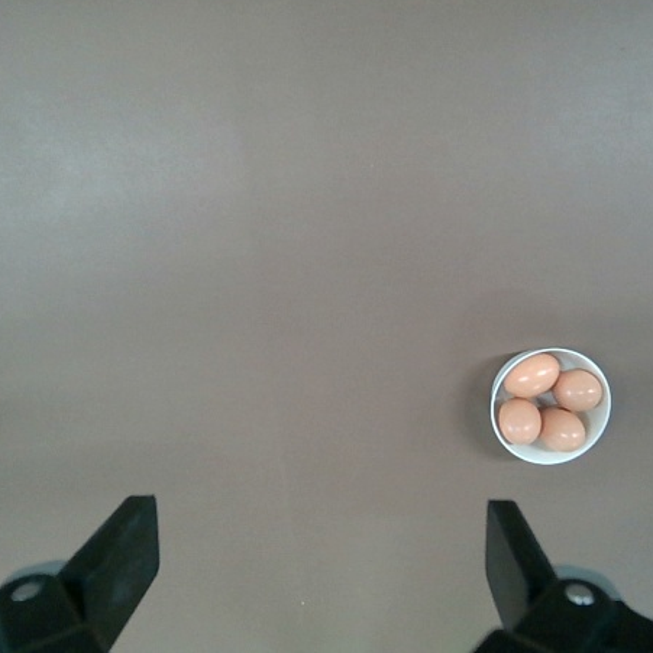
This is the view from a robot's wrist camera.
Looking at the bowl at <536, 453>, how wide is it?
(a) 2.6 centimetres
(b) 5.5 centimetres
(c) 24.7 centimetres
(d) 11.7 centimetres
d
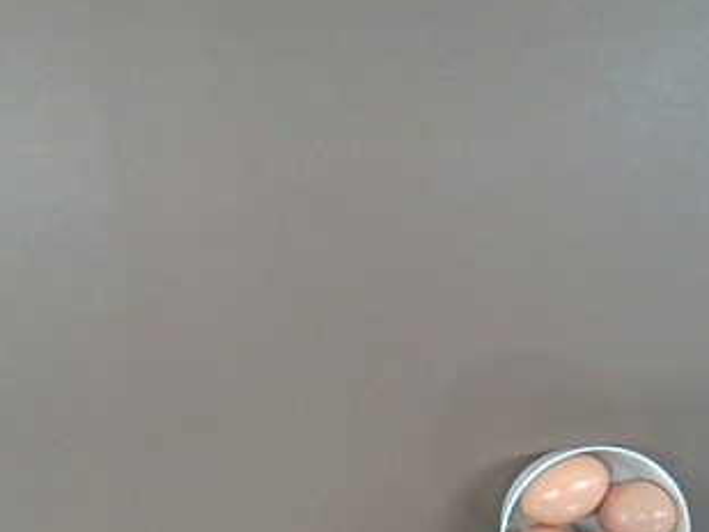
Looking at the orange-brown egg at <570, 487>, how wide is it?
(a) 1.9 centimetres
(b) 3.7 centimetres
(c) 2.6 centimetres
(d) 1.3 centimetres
b
